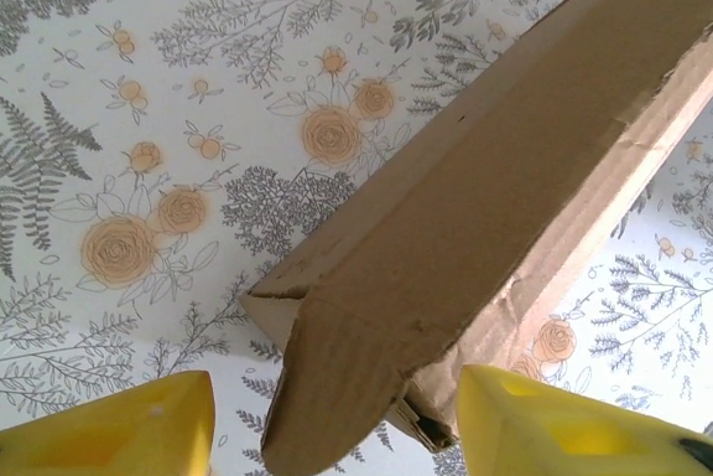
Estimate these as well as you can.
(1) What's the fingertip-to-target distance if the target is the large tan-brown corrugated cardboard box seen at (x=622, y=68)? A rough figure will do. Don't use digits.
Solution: Eleven centimetres
